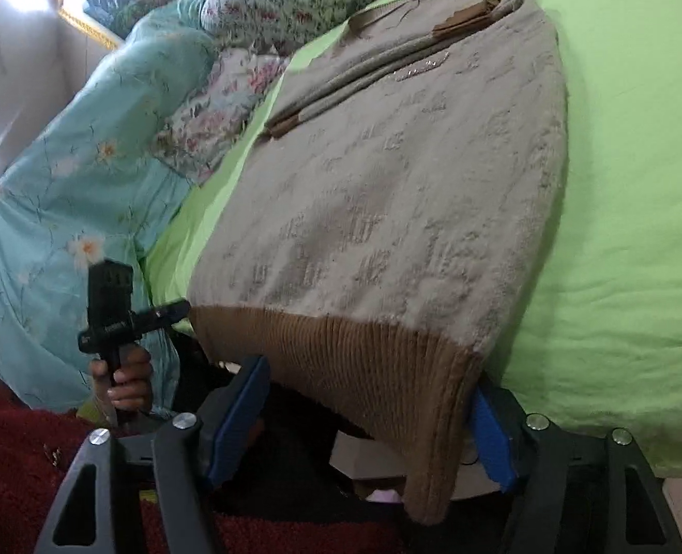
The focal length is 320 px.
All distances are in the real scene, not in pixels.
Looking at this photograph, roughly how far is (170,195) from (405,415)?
82.1 centimetres

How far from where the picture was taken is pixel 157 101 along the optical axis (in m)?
0.655

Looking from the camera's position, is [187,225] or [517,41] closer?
[517,41]

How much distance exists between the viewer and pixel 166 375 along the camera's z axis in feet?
1.902

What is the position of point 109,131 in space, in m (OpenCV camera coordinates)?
(-0.574, -0.353, 0.566)

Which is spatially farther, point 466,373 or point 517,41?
point 517,41

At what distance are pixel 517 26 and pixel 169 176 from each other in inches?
32.98

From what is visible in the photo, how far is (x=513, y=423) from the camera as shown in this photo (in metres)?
0.072

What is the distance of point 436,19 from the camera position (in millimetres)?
287

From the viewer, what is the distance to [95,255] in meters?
0.505

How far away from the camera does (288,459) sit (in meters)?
0.350

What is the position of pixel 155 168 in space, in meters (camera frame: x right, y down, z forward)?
(-0.496, -0.284, 0.710)

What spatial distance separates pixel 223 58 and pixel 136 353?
0.821m

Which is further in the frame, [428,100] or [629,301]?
[428,100]

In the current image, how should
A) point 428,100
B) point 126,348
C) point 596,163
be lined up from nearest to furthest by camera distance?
point 596,163
point 428,100
point 126,348

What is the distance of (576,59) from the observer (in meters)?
0.116

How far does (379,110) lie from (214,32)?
833 millimetres

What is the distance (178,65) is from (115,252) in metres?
0.541

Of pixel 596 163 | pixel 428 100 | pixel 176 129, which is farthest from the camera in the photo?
pixel 176 129

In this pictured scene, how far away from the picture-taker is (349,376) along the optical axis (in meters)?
0.152

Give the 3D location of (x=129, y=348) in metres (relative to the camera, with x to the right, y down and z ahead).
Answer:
(-0.248, 0.082, 0.307)

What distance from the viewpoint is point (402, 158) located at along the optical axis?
0.660 feet

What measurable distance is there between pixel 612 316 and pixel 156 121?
3.091 feet
